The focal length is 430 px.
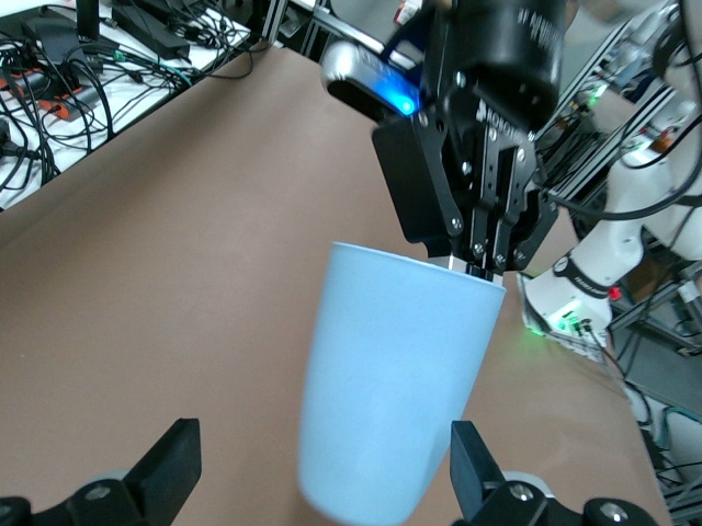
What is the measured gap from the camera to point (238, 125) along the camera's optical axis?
3.354ft

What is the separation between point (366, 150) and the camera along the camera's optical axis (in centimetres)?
120.4

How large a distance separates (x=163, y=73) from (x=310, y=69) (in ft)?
1.808

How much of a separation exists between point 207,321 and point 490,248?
51.9 cm

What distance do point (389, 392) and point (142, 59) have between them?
1150 mm

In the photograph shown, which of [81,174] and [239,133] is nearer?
[81,174]

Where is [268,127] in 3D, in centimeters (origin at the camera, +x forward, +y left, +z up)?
(107.3, 21.8, 35.5)

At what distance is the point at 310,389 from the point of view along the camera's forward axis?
17.1 centimetres

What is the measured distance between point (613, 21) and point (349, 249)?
215 mm

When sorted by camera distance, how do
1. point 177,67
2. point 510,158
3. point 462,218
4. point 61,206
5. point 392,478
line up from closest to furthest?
point 392,478 → point 462,218 → point 510,158 → point 61,206 → point 177,67

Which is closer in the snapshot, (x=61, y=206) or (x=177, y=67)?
(x=61, y=206)

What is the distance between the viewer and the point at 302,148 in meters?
1.068

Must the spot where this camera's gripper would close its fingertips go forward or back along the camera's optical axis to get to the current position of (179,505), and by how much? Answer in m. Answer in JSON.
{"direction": "back", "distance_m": 0.030}

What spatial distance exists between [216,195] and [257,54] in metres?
0.752

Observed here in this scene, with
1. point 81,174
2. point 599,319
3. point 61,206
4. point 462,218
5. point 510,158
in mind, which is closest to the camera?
point 462,218

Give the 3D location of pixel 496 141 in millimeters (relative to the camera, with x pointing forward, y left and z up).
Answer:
(210, -70, 62)

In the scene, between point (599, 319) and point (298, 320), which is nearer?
point (298, 320)

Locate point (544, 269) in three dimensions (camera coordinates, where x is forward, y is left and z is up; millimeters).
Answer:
(1143, -513, -3)

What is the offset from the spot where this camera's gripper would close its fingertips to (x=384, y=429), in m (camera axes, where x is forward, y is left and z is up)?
(-0.011, -0.021, 0.004)

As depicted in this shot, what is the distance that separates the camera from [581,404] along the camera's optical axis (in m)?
0.853

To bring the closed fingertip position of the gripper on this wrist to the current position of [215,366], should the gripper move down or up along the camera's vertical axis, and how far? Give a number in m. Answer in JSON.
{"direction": "down", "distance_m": 0.075}

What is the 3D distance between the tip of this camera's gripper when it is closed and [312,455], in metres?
0.012

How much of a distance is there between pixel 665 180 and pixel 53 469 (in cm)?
97.8

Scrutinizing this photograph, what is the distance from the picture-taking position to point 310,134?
3.722ft

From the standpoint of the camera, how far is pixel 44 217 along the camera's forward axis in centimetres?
63.5

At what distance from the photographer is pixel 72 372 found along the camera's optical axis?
1.671ft

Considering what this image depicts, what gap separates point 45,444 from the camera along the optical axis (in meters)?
0.451
